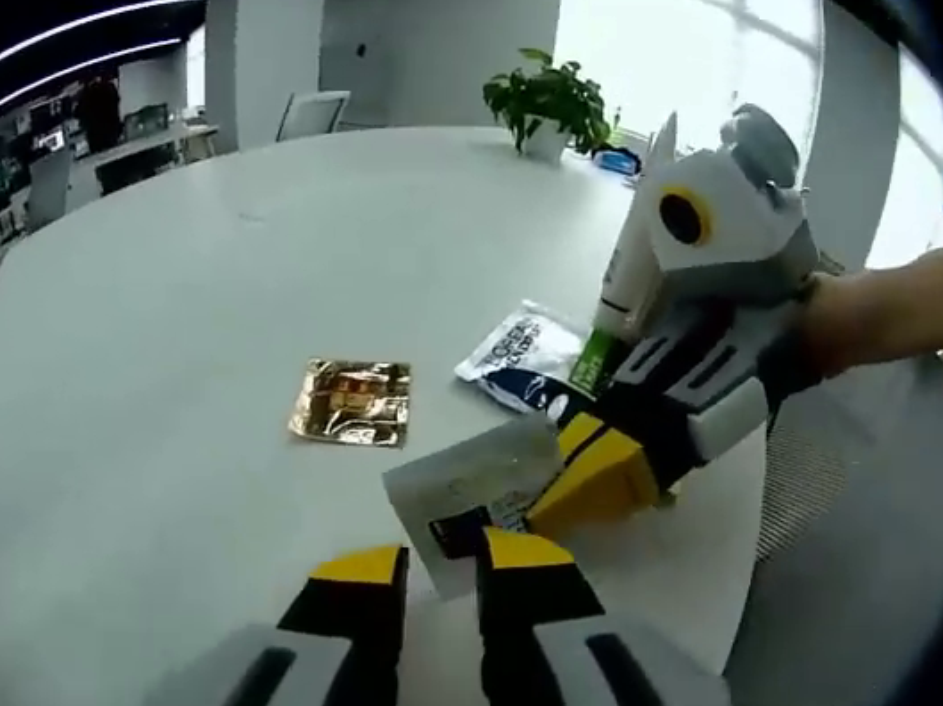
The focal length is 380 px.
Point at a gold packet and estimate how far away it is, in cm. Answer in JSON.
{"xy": [352, 402], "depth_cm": 21.1}
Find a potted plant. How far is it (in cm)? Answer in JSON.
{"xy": [549, 107], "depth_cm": 78.3}
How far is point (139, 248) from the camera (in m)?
0.351
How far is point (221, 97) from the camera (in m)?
1.906
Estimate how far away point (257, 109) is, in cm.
203.7
